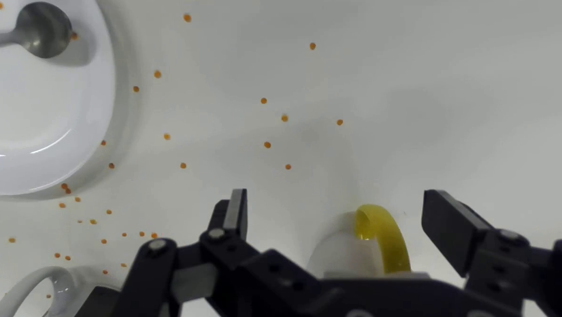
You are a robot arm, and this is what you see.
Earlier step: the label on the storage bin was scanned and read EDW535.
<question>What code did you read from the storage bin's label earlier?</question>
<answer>The storage bin's label read EDW535.</answer>
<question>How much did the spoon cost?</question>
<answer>Can't tell from the photo.</answer>
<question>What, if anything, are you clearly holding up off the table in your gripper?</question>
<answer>Nothing that can be seen.</answer>
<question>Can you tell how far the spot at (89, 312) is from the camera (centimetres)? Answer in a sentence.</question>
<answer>The spot at (89, 312) sits 24.7 centimeters from the camera.</answer>
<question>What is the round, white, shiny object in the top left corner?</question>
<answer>A plate.</answer>
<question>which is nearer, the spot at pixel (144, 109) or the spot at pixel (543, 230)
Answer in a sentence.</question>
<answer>Of the spot at pixel (144, 109) and the spot at pixel (543, 230), the lower depth value goes to the spot at pixel (144, 109).</answer>
